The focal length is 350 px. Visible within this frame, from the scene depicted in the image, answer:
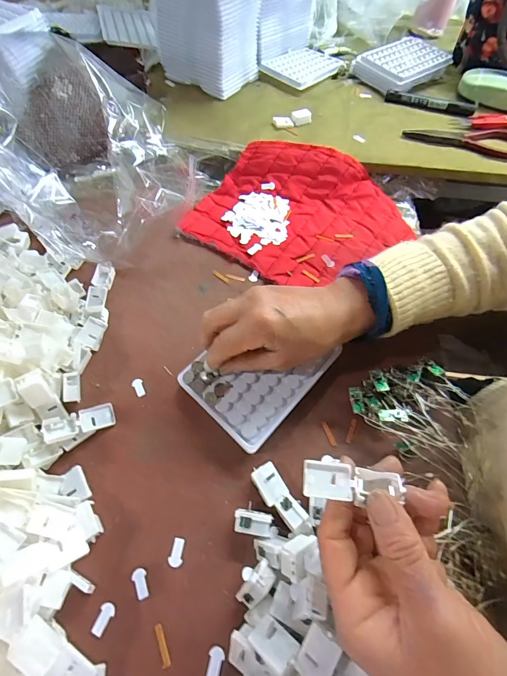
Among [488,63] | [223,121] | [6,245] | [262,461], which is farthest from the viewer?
[488,63]

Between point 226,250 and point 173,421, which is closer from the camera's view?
point 173,421

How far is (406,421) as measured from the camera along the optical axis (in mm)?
299

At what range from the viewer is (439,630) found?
171 mm

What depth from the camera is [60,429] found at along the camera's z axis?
0.308 meters

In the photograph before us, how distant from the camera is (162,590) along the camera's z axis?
274 millimetres

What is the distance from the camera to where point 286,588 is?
254 mm

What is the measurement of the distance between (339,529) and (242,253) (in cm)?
29.0

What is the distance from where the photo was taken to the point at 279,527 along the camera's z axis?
286mm

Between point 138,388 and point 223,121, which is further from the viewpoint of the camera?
point 223,121

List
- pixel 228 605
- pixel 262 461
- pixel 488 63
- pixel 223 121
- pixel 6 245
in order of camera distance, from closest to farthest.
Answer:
pixel 228 605 < pixel 262 461 < pixel 6 245 < pixel 223 121 < pixel 488 63

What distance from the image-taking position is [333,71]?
548mm

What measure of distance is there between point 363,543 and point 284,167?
40.6 centimetres

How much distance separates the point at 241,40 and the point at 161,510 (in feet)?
1.991

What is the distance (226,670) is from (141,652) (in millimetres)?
57

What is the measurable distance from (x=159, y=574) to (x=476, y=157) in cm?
56.9

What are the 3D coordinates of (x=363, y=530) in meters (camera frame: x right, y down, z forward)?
(0.065, 0.113, 0.227)

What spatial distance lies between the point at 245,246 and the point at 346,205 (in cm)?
15.0

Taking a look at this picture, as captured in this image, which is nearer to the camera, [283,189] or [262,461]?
[262,461]

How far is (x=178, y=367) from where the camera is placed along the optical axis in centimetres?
34.8

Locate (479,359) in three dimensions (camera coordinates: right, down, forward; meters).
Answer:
(0.629, 0.052, 1.014)

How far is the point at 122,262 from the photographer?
393 mm

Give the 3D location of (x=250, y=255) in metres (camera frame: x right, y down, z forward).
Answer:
(-0.004, -0.099, 0.407)
